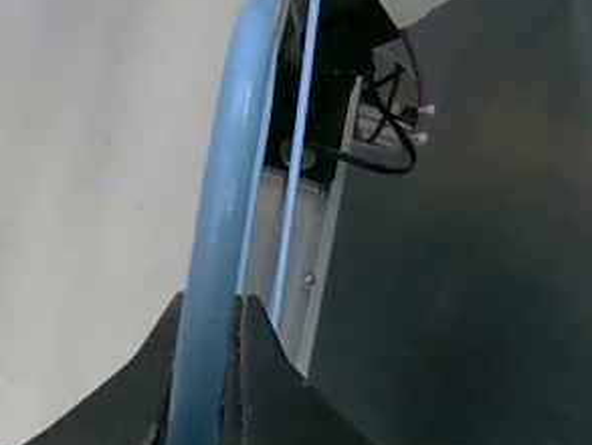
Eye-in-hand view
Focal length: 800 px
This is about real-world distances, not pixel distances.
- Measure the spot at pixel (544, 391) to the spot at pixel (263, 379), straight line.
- 593 mm.
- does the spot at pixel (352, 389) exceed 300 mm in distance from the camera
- Yes.
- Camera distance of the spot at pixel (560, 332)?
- 672 mm.
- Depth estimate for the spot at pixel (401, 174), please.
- 684 mm.
